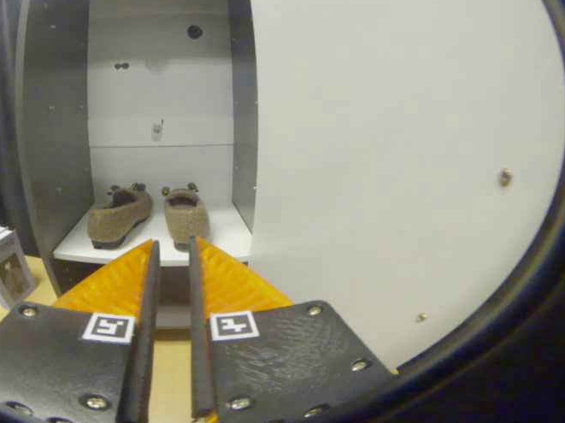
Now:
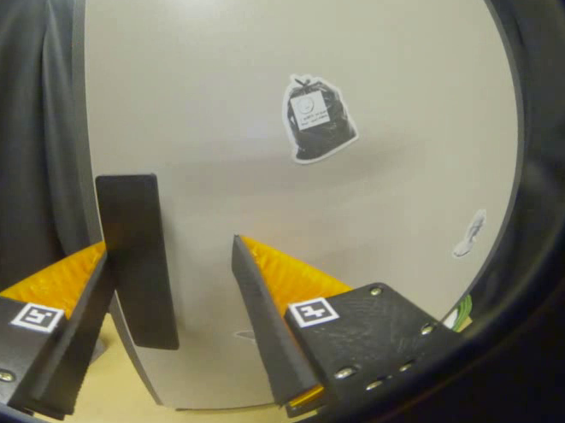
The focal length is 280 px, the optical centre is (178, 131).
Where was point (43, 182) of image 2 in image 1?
out of view
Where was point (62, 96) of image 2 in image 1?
[6, 78]
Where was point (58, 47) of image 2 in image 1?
[6, 37]
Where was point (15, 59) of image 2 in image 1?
out of view
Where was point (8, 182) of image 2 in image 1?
out of view
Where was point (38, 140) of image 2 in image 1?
out of view
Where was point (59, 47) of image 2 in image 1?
[6, 37]
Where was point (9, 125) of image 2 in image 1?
out of view
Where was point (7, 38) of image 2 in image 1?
out of view
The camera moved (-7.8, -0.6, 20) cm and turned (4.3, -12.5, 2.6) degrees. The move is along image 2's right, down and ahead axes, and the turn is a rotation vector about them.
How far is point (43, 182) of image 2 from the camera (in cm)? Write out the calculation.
Match in image 1: out of view, so can't triangulate
Depth ≈ 69.8 cm
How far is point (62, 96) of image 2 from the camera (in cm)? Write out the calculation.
Match in image 1: (6, 78)
Lens distortion: too large to triangulate
Depth ≈ 72.8 cm
